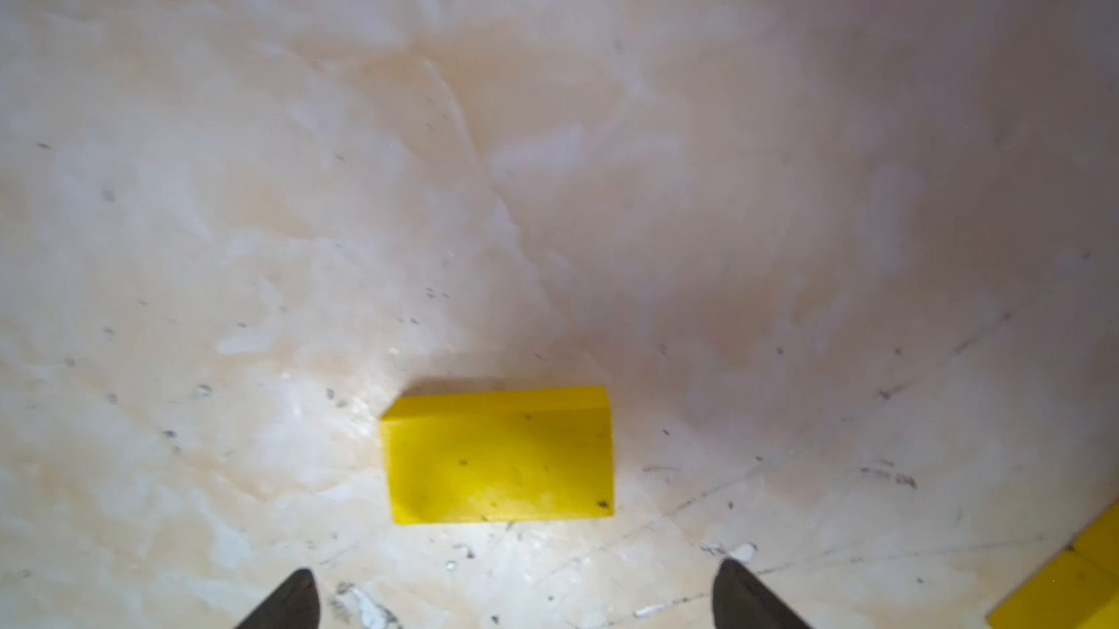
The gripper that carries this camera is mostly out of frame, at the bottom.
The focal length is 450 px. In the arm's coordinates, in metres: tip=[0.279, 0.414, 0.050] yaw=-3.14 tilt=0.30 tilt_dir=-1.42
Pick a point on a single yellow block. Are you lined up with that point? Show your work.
Single yellow block: pixel (499, 459)
Going straight down, the gripper lands at: (512, 529)
Offset right in the picture: about -0.003 m
Offset up in the picture: about 0.019 m
Picture right, in the arm's axes = (cos(yaw), sin(yaw)) = (cos(-3.14), sin(-3.14)) = (-1.000, -0.002)
Picture up, in the arm's axes = (-sin(yaw), cos(yaw)) = (0.002, -1.000)
Move = offset right * picture right + offset up * picture up = -0.003 * (-1.000, -0.002) + 0.019 * (0.002, -1.000) = (0.003, -0.019) m
New position = tip + move = (0.279, 0.414) + (0.003, -0.019) = (0.282, 0.395) m
Length of the move = sqrt(0.003^2 + (-0.019)^2) = 0.019 m
Lined up (within 0.02 m)? 0.019 < 0.02, so yes
